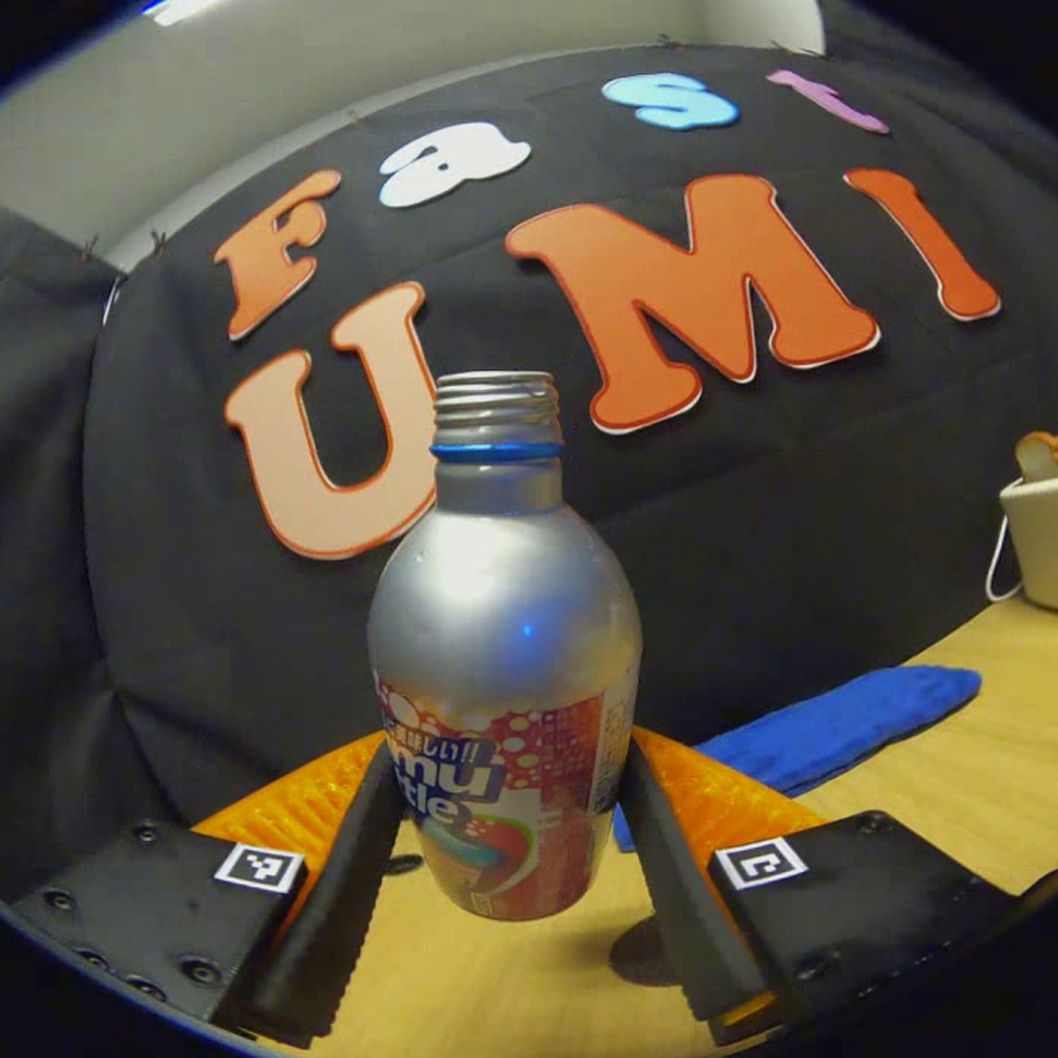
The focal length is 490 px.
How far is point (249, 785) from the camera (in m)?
0.454
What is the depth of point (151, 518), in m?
0.524
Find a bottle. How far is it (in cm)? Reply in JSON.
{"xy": [503, 606], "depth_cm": 8.8}
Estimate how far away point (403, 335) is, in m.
0.494
